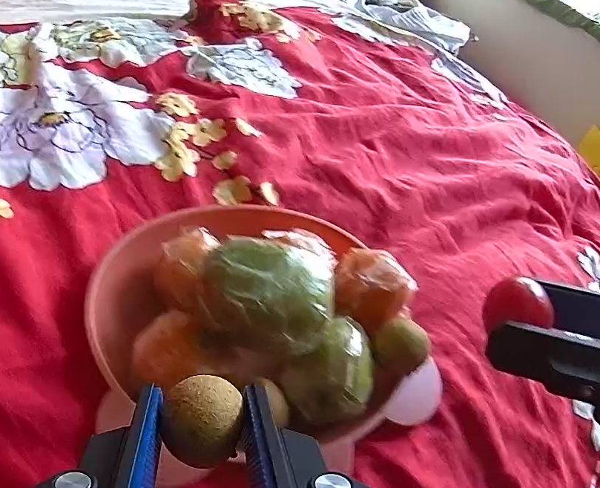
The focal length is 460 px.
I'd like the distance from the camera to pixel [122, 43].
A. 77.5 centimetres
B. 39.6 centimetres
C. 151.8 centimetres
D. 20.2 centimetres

B. 39.6 centimetres

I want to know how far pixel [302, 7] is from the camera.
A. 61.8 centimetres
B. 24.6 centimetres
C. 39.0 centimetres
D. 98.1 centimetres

A. 61.8 centimetres

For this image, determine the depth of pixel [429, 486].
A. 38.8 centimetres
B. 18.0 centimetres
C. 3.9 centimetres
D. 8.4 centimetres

B. 18.0 centimetres

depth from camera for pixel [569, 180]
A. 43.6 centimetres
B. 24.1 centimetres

A. 43.6 centimetres

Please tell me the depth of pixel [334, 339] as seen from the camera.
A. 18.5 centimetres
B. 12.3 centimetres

A. 18.5 centimetres

